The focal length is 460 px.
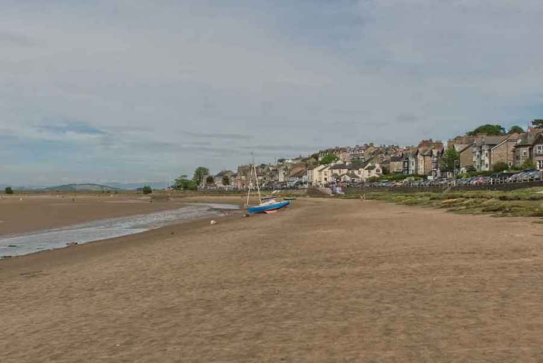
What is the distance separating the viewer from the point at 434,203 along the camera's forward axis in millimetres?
45914

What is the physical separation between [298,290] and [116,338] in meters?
4.03

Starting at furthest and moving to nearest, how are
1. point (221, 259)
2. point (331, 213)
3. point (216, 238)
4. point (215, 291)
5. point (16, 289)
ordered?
point (331, 213), point (216, 238), point (221, 259), point (16, 289), point (215, 291)

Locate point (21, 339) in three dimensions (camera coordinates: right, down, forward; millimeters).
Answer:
(-4022, 2562, 7655)

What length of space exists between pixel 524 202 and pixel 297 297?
2643 cm

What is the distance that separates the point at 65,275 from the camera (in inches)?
568

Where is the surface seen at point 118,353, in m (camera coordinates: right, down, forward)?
(-2.14, 2.43, 6.55)

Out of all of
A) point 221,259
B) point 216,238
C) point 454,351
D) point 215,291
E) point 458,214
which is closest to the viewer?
point 454,351

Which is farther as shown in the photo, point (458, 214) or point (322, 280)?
point (458, 214)

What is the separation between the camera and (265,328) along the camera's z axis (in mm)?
7279

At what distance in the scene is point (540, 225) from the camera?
18045 mm

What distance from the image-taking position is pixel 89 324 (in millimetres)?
8340

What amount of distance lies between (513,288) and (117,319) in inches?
299

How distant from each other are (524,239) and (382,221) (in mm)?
12920

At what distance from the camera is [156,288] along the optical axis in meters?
11.5

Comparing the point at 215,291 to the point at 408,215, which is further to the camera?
the point at 408,215

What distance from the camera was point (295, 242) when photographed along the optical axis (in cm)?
1951

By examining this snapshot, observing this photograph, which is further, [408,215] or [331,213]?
[331,213]

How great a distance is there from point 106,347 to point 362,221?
24022mm

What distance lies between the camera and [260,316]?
8011 millimetres

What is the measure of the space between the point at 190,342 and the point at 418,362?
333 cm

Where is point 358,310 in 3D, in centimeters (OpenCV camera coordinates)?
(155, 230, 799)

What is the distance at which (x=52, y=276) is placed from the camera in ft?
47.1
